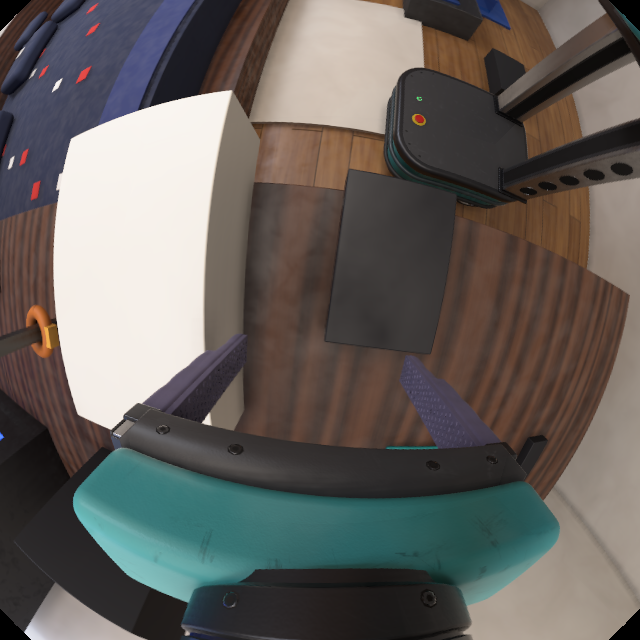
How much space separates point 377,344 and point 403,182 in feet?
0.56

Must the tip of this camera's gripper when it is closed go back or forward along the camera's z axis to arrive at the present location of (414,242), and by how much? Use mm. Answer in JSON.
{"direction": "forward", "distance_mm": 36}

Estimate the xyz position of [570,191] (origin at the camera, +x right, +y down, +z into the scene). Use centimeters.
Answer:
(146.1, -74.9, 86.9)

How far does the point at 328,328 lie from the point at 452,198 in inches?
7.60

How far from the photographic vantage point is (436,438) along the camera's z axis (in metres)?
0.13

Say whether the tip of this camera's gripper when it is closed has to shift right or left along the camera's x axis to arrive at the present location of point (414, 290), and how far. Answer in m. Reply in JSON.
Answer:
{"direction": "right", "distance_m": 0.092}

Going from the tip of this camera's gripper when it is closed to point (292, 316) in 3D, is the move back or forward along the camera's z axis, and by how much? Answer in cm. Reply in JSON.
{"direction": "forward", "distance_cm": 9.5}

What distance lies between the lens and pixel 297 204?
0.895 ft

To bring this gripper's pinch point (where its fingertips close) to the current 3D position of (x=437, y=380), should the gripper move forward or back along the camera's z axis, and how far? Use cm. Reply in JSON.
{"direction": "back", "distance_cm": 5.0}

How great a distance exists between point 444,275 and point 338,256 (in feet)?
0.37

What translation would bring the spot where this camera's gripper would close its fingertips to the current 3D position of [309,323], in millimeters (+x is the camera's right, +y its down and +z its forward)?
(-17, -28, 97)

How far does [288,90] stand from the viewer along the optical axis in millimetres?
813

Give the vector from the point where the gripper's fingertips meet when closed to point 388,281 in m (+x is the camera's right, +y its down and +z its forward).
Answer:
(0.064, -0.070, 0.045)

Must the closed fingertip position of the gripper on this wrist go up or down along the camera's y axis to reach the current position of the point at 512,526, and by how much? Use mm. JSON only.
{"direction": "down", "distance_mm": 20}

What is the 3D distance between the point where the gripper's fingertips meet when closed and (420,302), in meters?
0.12

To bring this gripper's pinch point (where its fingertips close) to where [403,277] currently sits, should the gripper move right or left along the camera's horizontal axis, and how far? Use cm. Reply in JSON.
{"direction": "right", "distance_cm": 7.9}

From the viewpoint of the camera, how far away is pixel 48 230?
10.70 inches

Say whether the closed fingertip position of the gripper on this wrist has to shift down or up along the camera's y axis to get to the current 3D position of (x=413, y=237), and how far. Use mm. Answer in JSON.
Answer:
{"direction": "up", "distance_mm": 115}

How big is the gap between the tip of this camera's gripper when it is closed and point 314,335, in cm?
10.1

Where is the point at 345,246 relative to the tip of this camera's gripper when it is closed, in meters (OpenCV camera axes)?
(0.020, -0.103, 0.038)
